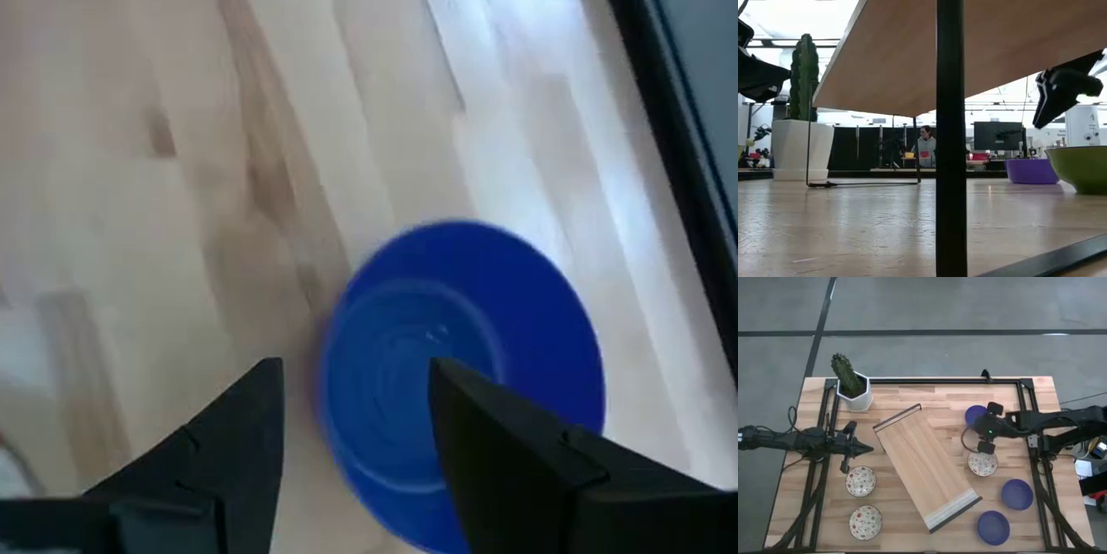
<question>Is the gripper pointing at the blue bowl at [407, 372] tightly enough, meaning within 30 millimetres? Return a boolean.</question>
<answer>False</answer>
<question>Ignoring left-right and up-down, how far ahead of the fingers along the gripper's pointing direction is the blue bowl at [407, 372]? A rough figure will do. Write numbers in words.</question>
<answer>One hundred eight millimetres</answer>
